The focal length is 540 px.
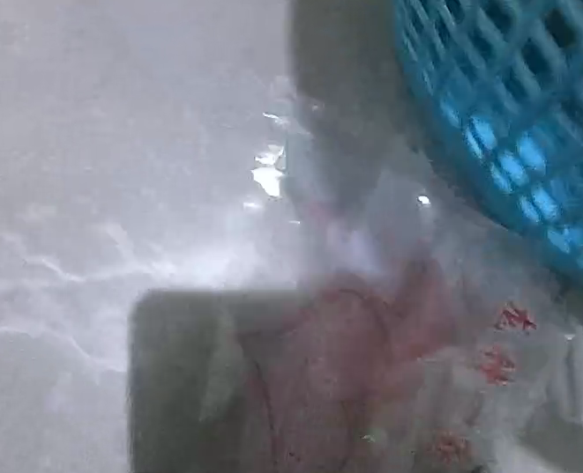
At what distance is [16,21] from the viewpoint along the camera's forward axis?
154mm

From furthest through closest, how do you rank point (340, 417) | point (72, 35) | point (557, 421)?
point (72, 35) → point (557, 421) → point (340, 417)

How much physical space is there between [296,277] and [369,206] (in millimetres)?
26

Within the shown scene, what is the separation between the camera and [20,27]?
0.153 metres

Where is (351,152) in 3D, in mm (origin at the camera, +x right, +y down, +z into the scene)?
(16, -23, 144)

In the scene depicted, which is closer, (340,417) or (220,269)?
(340,417)

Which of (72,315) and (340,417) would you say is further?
(72,315)

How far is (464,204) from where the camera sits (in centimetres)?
13.4

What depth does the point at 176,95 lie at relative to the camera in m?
0.147

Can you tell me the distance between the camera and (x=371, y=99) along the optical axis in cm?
14.7

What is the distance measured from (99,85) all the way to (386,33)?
8.4 cm

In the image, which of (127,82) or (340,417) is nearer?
(340,417)

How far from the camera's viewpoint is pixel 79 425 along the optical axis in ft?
0.416

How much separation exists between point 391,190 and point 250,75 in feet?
0.167

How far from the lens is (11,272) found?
135 millimetres

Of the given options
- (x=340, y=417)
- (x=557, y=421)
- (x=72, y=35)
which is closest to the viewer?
(x=340, y=417)

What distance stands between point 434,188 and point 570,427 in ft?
0.251

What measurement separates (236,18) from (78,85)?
1.95 inches

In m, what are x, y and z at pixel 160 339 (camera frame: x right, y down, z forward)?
(-0.033, 0.025, 0.132)

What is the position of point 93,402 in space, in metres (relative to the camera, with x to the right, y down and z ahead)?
(-0.051, 0.041, 0.128)

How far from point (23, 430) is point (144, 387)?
3.7cm

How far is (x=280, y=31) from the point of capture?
0.499ft

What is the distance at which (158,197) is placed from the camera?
14.1cm
